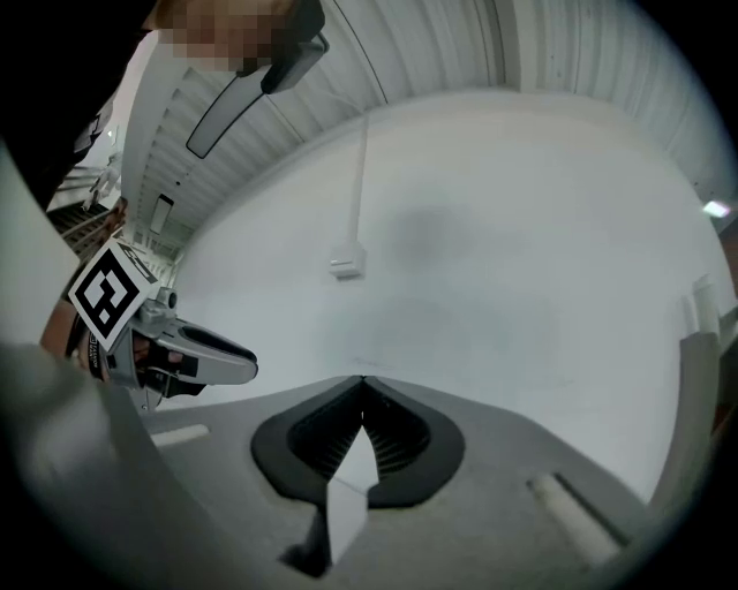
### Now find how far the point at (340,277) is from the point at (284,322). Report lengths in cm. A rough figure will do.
24 centimetres

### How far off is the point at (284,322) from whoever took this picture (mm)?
526 millimetres

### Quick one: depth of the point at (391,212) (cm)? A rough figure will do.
49 centimetres

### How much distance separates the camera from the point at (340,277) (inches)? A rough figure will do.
19 inches

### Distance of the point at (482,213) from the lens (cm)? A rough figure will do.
38 centimetres

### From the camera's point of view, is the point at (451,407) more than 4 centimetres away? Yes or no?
yes

